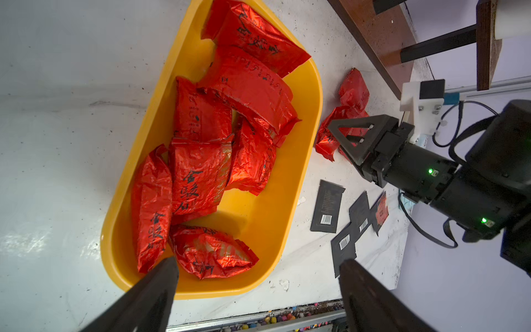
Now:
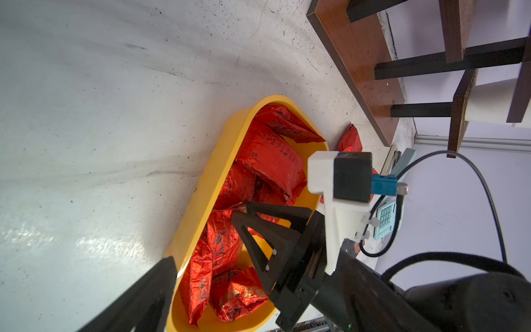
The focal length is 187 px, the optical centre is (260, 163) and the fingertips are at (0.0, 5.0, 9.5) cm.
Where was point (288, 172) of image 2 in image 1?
[271, 101]
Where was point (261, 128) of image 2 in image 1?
[231, 51]
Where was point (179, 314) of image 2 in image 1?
[122, 251]
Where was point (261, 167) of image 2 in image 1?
[234, 93]
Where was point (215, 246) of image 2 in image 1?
[186, 184]
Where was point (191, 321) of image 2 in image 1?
[140, 266]
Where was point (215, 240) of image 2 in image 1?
[186, 177]
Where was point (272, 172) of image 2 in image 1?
[251, 100]
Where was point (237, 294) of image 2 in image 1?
[211, 251]
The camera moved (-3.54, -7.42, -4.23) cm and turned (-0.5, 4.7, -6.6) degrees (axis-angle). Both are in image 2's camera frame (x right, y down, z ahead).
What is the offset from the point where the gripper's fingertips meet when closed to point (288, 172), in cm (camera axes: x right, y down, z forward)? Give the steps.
Match in image 1: (271, 101)
Lens distortion: small
Corrected for the turn = (271, 101) rotated by (0.5, -4.7, 6.6) degrees = (263, 100)
Disparity in y = 100 - 172 = -72 px
Pixels from centre = 100 - 163 = -63 px
Depth = (focal length * move down - pixels from centre * move ahead) / disparity = (187 * (-7.42) - (-63) * (-4.23)) / (-72) = (-1387.54 - 266.49) / (-72) = -1654.03 / (-72) = 23.0 cm
Right of the camera = (x - centre x) * depth / focal length = (288 - 260) * 23.0 / 187 = 3.4 cm
Down from the camera = (y - centre y) * depth / focal length = (172 - 163) * 23.0 / 187 = 1.1 cm
Offset = (right, down, depth) - fingertips = (3.4, 1.1, 23.0) - (0.0, 5.0, 9.5) = (3.4, -3.9, 13.5) cm
Is that point where the fingertips would close? no
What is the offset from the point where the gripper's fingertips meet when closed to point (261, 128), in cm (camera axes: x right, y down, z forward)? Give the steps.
Match in image 1: (231, 51)
Lens distortion: small
Corrected for the turn = (231, 51) rotated by (0.5, -4.7, 6.6) degrees = (228, 44)
Disparity in y = 44 - 128 = -84 px
Pixels from centre = 44 - 163 = -119 px
Depth = (focal length * move down - pixels from centre * move ahead) / disparity = (187 * (-7.42) - (-119) * (-4.23)) / (-84) = (-1387.54 - 503.37) / (-84) = -1890.91 / (-84) = 22.5 cm
Right of the camera ≈ 0.0 cm
Down from the camera ≈ -3.9 cm
Offset = (right, down, depth) - fingertips = (0.0, -3.9, 22.5) - (0.0, 5.0, 9.5) = (0.0, -8.9, 13.0) cm
Is that point where the fingertips would close? no
